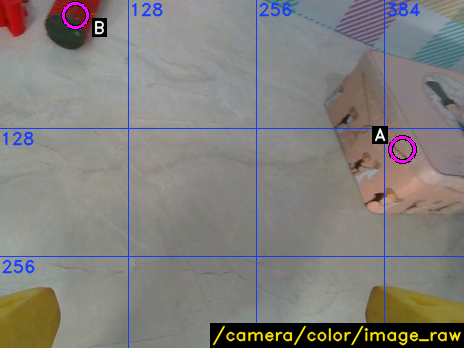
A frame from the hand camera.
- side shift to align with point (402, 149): right 7.6in
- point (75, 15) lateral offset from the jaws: left 5.2in
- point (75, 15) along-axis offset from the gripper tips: 10.7in
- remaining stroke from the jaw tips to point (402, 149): 8.8in
